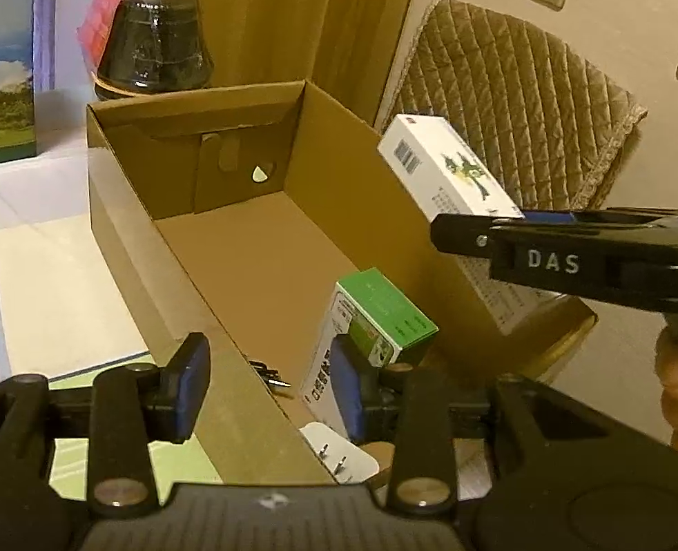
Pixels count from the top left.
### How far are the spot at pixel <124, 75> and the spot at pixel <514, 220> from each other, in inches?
Estimated: 16.1 in.

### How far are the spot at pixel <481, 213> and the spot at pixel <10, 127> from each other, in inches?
Estimated: 18.2 in.

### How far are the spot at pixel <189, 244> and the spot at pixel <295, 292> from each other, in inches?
Estimated: 4.1 in.

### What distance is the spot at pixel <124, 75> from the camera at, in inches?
Somewhere near 17.6 in.

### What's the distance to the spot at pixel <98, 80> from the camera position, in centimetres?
The spot at pixel <98, 80> sits about 45.7 cm away.

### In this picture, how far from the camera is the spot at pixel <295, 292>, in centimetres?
I'd estimate 44.5 cm.

